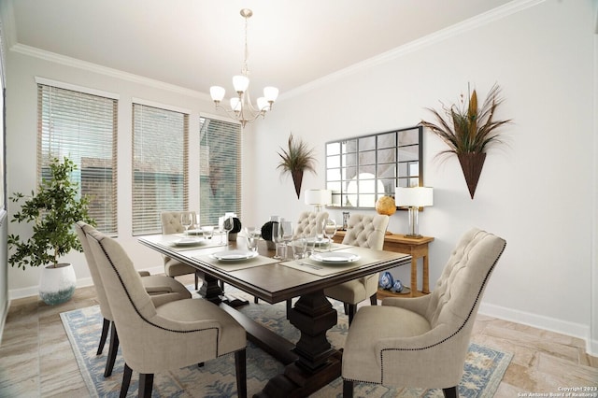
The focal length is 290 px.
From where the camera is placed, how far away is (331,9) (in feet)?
8.89

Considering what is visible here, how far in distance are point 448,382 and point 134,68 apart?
4724 mm

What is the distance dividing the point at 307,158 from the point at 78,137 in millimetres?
3167

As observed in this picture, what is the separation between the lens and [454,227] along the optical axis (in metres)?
3.09

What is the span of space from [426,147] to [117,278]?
316cm

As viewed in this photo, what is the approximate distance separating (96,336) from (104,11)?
2.93m

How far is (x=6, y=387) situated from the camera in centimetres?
176

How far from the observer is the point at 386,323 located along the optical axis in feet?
4.85

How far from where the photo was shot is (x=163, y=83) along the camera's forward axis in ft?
14.6

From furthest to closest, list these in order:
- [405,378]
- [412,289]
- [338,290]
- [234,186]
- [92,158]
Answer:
[234,186] → [92,158] → [412,289] → [338,290] → [405,378]

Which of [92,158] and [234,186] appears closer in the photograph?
[92,158]

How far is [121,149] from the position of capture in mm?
4117

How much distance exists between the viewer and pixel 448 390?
1.26 m

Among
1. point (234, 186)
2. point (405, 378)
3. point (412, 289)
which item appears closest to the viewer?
point (405, 378)

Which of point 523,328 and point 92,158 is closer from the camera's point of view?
point 523,328

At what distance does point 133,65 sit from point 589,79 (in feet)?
16.1

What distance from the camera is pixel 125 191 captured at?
4148 millimetres

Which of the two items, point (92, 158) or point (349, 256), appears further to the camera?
point (92, 158)

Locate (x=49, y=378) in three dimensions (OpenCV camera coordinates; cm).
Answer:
(-159, 115, 184)

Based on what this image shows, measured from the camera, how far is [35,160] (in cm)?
348

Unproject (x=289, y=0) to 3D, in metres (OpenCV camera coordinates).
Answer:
(-0.09, -1.77, 2.58)

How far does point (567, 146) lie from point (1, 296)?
16.7 feet

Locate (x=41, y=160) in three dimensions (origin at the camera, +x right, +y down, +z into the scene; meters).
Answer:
(-3.16, -0.48, 3.55)
